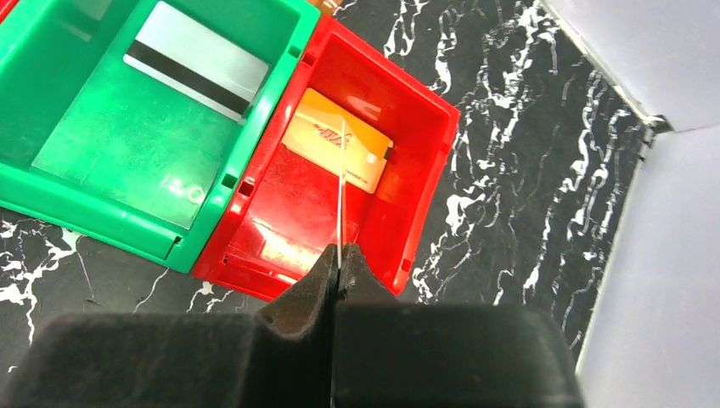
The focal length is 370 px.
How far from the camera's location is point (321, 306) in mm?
82

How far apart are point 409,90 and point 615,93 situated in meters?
0.39

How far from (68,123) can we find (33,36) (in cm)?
7.7

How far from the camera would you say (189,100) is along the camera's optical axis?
0.26m

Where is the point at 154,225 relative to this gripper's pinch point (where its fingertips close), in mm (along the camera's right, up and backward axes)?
(-112, 7, -63)

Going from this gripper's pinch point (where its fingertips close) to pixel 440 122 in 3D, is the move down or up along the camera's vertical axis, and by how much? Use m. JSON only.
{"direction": "up", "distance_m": 0.081}

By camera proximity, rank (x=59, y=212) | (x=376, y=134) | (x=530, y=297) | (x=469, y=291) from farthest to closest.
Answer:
(x=530, y=297) → (x=469, y=291) → (x=376, y=134) → (x=59, y=212)

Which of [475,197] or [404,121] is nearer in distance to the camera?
[404,121]

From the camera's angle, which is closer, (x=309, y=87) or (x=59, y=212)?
(x=59, y=212)

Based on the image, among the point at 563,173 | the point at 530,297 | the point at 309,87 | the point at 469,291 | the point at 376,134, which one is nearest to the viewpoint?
the point at 309,87

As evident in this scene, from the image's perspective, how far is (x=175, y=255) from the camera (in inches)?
8.40

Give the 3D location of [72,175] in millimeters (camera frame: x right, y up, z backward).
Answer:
(-183, 21, -232)

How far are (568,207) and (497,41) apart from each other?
209 mm

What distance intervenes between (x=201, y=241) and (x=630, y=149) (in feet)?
1.81

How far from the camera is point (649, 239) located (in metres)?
0.48

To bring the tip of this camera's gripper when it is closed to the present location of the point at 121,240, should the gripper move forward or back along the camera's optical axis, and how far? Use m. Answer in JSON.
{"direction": "forward", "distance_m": 0.062}

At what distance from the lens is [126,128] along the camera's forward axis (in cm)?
24.6

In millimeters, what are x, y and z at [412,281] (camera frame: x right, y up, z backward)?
(47, -67, -334)

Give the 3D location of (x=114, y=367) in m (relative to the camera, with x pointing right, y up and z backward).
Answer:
(-0.021, -0.013, -0.030)

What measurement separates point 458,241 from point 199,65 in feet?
0.89

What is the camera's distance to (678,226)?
0.46 metres

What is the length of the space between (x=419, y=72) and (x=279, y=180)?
177 millimetres

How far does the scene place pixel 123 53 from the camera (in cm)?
24.8

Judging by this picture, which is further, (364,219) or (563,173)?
(563,173)

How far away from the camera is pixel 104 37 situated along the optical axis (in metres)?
0.23

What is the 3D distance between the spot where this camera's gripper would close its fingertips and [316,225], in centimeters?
15.2

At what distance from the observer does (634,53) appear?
0.47 m
